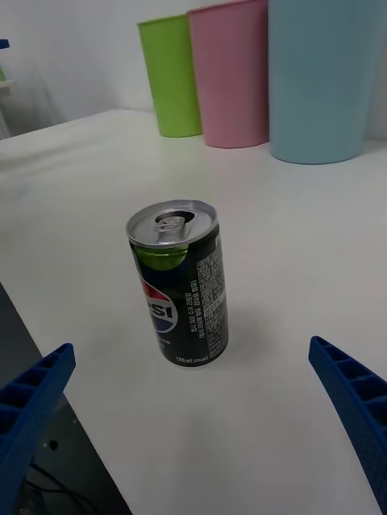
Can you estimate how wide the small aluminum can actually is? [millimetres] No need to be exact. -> To fit around the small aluminum can, the fingers should spread 49 millimetres.
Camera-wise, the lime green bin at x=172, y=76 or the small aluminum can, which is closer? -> Of the lime green bin at x=172, y=76 and the small aluminum can, the one in front from the camera's view is the small aluminum can.
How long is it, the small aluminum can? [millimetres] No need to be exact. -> The longest measurement of the small aluminum can is around 112 millimetres.
